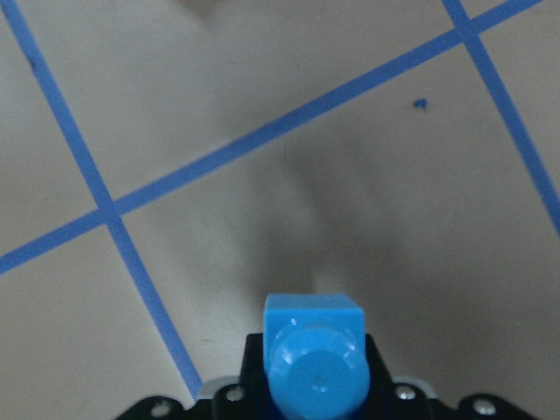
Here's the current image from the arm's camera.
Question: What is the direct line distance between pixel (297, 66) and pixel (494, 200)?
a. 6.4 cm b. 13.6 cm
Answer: b.

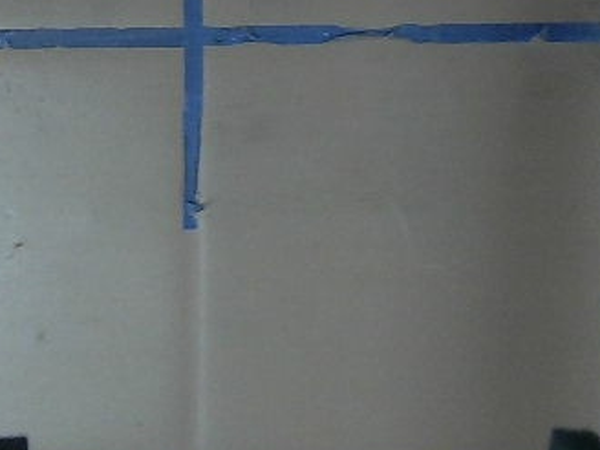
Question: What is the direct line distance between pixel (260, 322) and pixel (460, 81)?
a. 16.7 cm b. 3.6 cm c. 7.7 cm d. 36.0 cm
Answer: a.

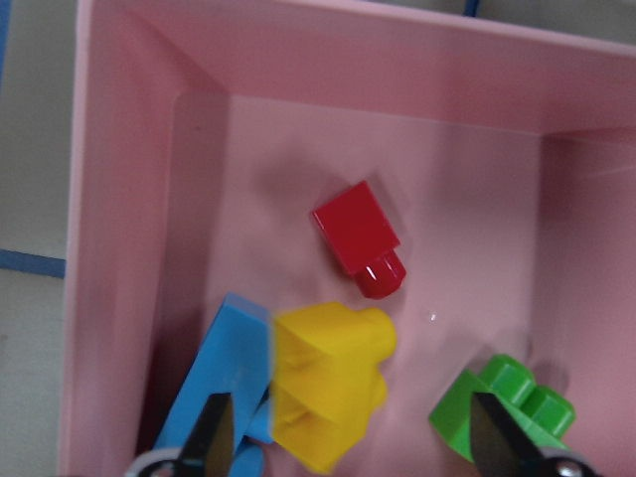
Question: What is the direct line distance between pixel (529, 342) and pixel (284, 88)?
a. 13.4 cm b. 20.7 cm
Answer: b.

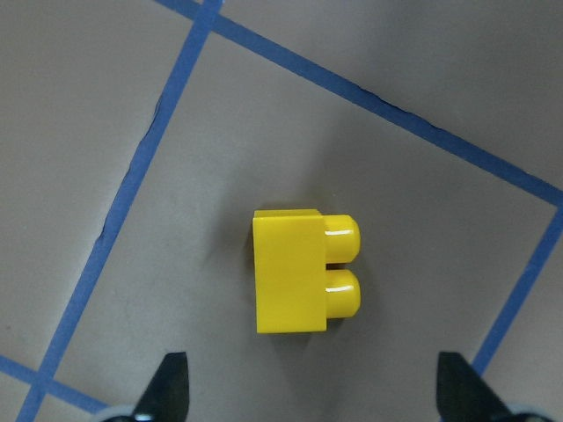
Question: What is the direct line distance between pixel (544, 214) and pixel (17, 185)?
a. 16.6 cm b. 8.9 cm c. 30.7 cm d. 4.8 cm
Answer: c.

